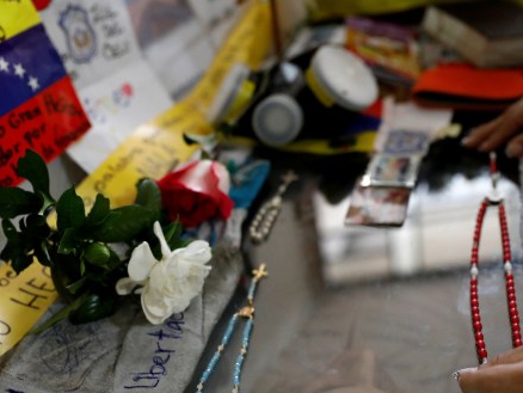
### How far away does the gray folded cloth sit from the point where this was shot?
Approximately 73.3 cm.

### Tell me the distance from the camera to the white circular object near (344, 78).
Approximately 99.6 cm.

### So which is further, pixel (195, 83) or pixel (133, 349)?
Pixel (195, 83).

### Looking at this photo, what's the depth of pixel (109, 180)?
Approximately 89.8 cm.

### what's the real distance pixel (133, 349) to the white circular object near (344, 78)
Approximately 41.4 cm.

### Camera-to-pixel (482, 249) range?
Approximately 83.0 cm.

